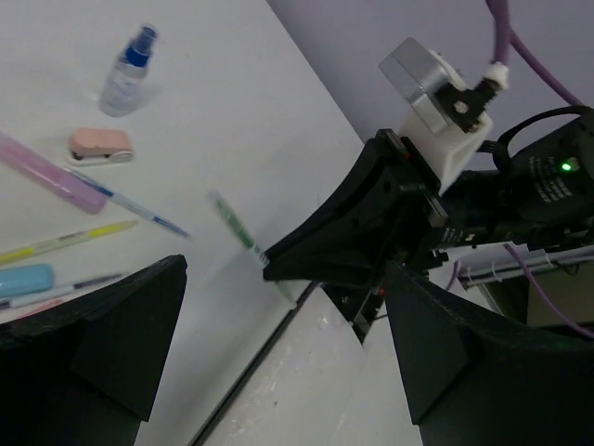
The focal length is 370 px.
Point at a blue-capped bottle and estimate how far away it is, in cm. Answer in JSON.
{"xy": [121, 95], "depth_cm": 39.5}
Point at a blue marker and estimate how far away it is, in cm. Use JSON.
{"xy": [118, 199], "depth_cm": 39.7}
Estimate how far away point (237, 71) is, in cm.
59.0
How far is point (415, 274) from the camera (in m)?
0.124
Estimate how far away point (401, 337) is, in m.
0.123
